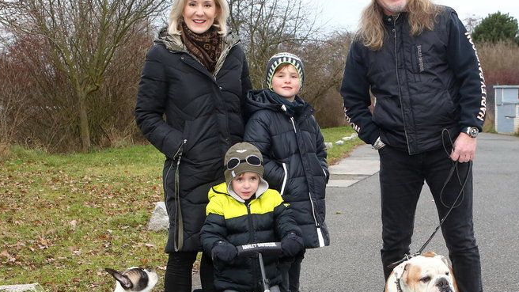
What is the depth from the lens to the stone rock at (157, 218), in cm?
883.6
